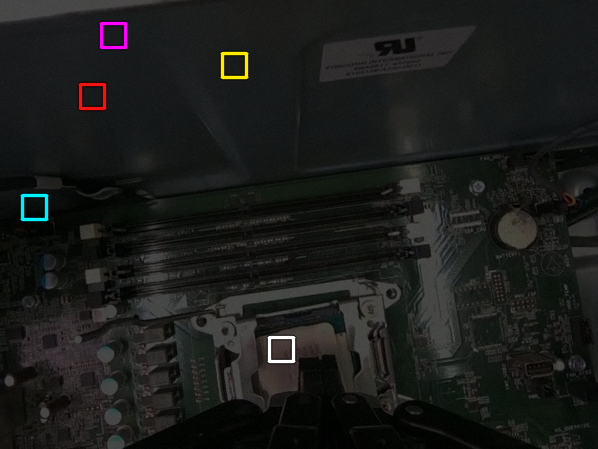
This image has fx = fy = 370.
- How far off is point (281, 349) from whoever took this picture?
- 17.3 cm.
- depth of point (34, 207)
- 16.8 cm.
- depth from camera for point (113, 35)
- 6.1 cm.
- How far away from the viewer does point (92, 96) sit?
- 8.2 cm.
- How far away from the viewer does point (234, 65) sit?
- 7.5 cm.
